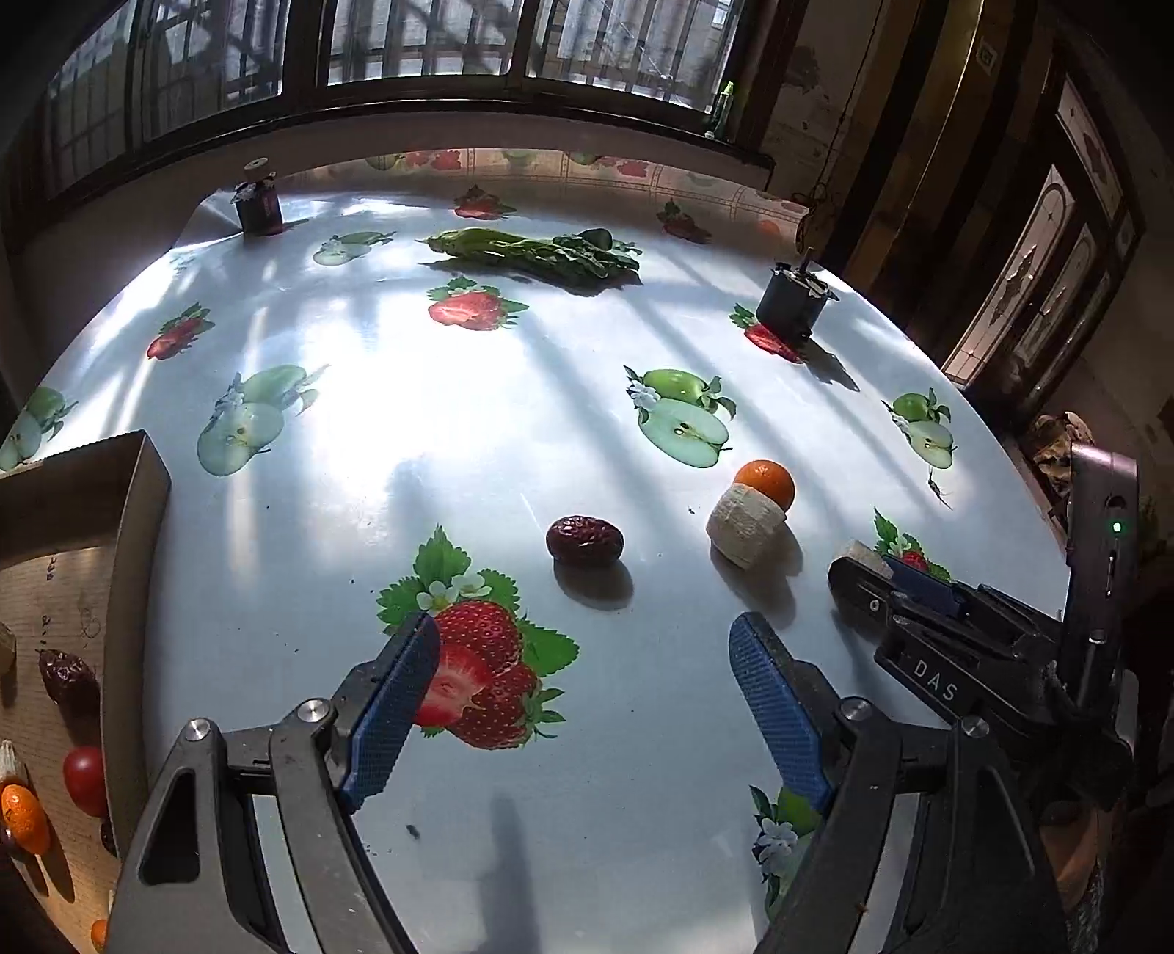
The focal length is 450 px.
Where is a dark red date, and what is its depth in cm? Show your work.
Pixel: (584, 541)
Edge pixels: (545, 536), (623, 549)
Span in pixels = sqrt((623 - 545)^2 + (549 - 536)^2) = 79 px
Actual span ≈ 3.3 cm
Depth = focal length * actual span / span in pixels = 450 * 3.3 / 79 = 18.8 cm
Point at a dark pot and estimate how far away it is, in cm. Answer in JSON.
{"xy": [788, 304], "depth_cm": 36.3}
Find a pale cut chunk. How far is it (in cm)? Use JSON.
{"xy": [745, 525], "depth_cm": 19.2}
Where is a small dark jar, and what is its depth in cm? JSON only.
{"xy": [257, 205], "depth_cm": 35.6}
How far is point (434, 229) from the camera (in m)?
0.409
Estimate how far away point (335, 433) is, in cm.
21.6
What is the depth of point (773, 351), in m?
0.363
